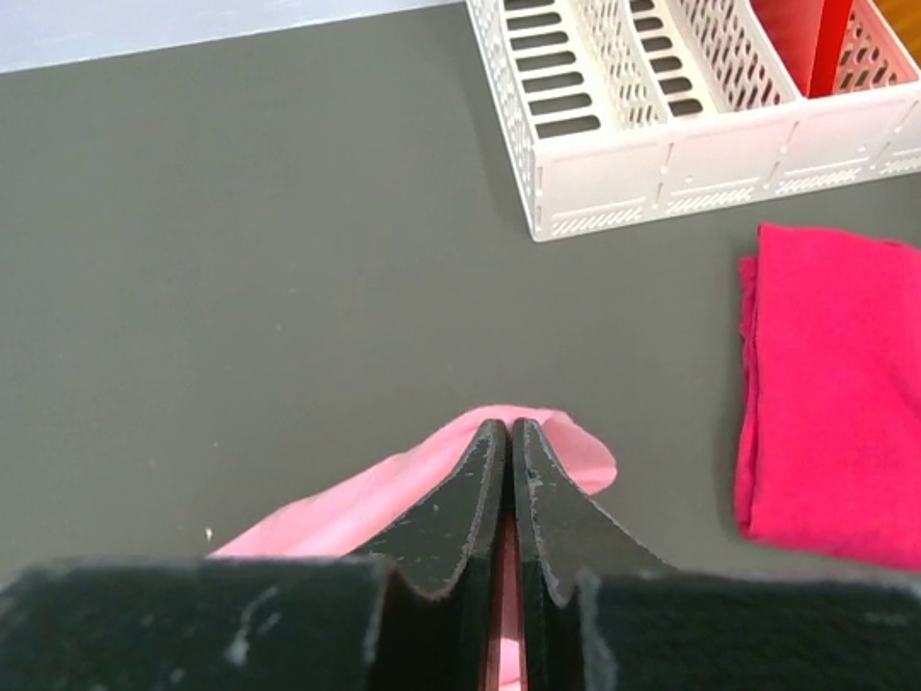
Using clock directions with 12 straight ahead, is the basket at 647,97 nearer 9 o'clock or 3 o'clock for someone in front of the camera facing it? 9 o'clock.
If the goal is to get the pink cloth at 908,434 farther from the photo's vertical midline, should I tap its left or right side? Left.
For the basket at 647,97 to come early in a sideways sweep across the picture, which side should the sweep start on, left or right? Right.
